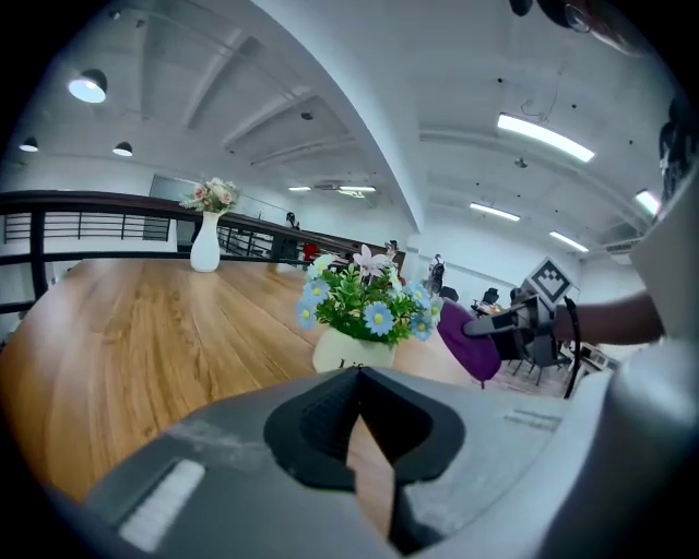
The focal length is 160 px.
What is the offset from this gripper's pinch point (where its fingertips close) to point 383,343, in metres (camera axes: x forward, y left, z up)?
(0.101, -0.033, -0.028)

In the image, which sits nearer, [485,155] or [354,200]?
[485,155]

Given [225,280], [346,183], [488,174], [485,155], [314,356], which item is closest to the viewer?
[314,356]

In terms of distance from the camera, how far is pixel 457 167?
9.149 ft

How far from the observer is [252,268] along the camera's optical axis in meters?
0.682

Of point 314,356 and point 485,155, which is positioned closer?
point 314,356

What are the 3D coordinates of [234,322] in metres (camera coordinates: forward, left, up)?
(0.276, 0.231, -0.078)

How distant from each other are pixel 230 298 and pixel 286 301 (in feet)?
0.488

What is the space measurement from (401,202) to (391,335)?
3272mm

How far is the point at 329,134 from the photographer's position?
2.856 meters

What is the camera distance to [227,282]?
44.1 cm

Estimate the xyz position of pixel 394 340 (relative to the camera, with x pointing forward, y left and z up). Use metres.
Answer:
(0.199, -0.053, -0.073)

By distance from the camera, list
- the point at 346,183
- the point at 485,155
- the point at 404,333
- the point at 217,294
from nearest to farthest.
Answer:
the point at 404,333 → the point at 217,294 → the point at 485,155 → the point at 346,183

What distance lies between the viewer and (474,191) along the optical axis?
3.311m

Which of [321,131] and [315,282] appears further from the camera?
[321,131]

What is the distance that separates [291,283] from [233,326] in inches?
14.75

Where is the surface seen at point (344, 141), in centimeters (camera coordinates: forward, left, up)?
(298.6, 19.2, 313.4)

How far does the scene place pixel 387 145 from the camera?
1.612 m

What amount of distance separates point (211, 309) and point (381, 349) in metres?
0.347

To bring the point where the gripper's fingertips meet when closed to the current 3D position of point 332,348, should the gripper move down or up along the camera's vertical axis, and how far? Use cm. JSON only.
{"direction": "down", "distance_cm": 3.6}

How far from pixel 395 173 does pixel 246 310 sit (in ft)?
8.154

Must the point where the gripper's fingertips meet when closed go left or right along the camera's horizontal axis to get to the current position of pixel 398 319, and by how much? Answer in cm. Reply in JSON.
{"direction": "right", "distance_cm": 4.5}

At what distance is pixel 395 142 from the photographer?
177.7cm

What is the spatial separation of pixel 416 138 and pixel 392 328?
3.497 metres

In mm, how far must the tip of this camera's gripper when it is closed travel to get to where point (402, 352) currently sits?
289

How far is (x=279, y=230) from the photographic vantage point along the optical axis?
3.167 feet

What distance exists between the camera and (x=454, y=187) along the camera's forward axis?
3488mm
